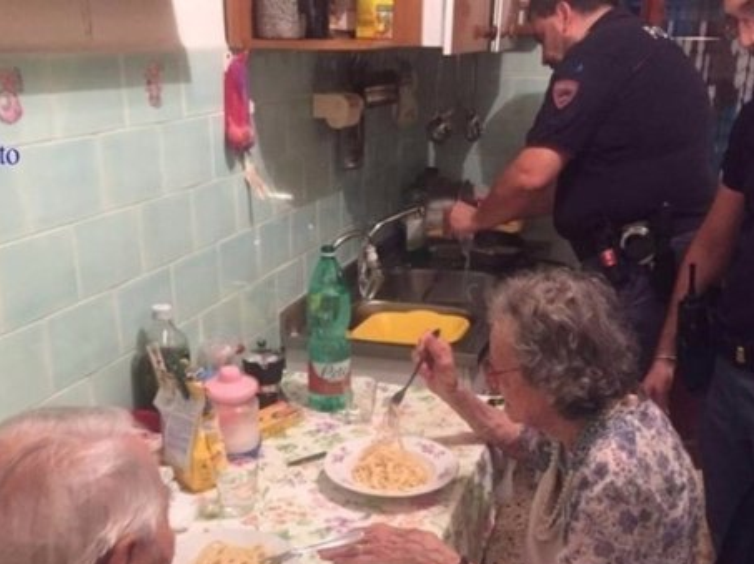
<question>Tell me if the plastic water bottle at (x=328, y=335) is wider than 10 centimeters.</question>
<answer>No</answer>
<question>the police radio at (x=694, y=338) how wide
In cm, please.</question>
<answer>The police radio at (x=694, y=338) has a width of 6.9 centimeters.</answer>
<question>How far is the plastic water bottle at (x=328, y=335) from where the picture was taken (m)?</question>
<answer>The distance from the camera to the plastic water bottle at (x=328, y=335) is 2.294 meters.</answer>
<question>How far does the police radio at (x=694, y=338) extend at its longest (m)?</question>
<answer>At its longest, the police radio at (x=694, y=338) measures roughly 0.267 meters.</answer>
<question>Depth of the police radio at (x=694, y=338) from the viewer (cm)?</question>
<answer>The range from the camera to the police radio at (x=694, y=338) is 243.7 centimeters.</answer>
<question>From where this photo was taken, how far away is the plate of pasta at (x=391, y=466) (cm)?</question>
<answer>The distance from the camera to the plate of pasta at (x=391, y=466) is 200.1 centimeters.</answer>
